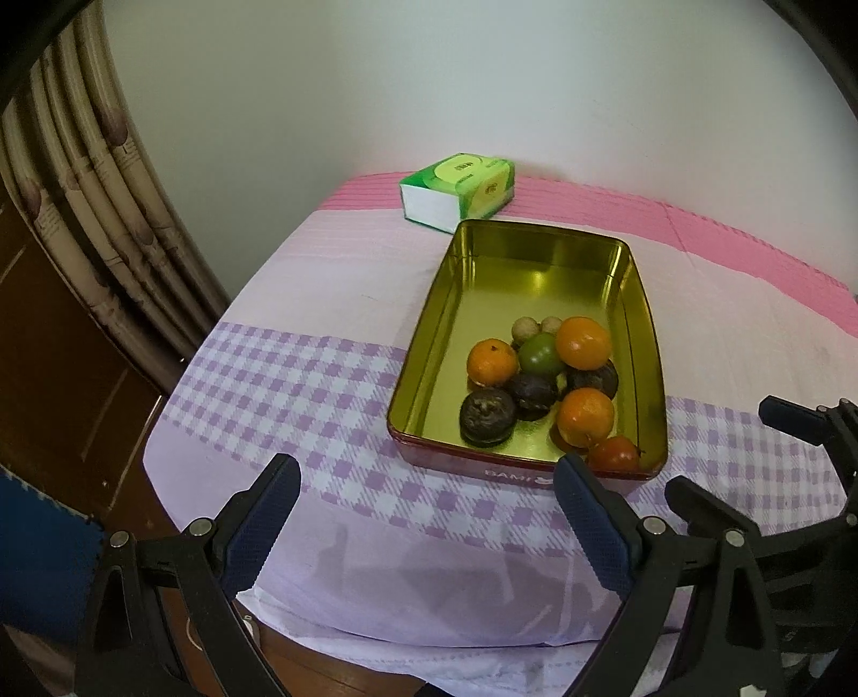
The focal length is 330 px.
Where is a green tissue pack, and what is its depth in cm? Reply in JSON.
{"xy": [461, 188], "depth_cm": 33.6}
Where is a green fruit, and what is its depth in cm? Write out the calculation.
Location: (540, 353)
Edges: (533, 336), (545, 378)
Apparent size = √((545 − 533)² + (378 − 336)²) = 44 px
True size ≈ 3.2 cm
Distance from the camera = focal length × true size / apparent size = 330 × 3.2 / 44 = 24.0 cm
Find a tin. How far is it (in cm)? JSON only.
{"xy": [537, 279], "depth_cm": 31.7}
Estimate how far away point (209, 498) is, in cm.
22.1
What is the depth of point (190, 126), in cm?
48.9
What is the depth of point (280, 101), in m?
0.44
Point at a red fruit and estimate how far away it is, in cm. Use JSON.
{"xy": [615, 453], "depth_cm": 17.9}
